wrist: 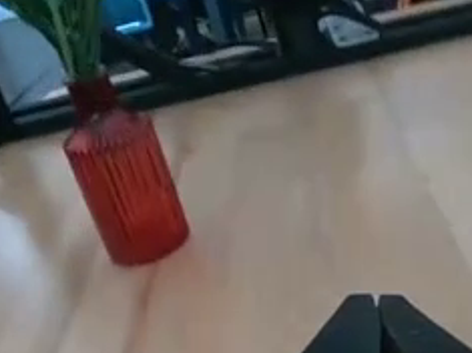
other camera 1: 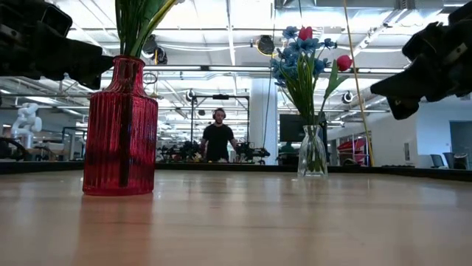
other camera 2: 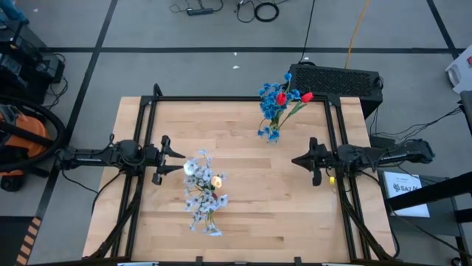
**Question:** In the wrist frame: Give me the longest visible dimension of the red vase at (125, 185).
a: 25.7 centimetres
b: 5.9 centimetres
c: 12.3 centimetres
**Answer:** c

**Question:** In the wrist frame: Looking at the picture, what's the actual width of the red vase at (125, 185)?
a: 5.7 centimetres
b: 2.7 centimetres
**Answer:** a

